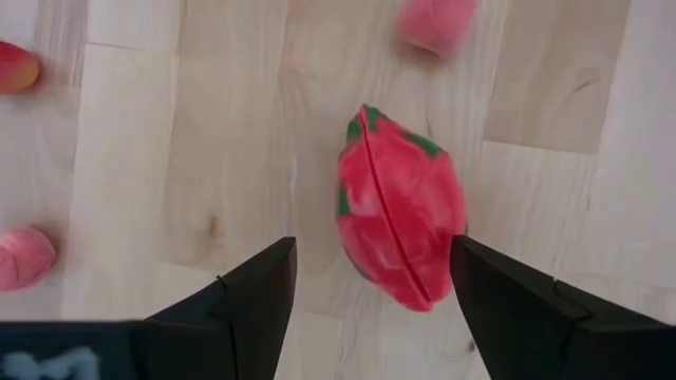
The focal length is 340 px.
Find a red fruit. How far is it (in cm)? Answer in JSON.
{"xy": [19, 63], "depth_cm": 15.2}
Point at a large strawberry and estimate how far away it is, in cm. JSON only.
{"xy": [399, 202], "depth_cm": 10.8}
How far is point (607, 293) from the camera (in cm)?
14.7
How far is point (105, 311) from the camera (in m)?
0.168
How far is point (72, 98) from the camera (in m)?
0.161
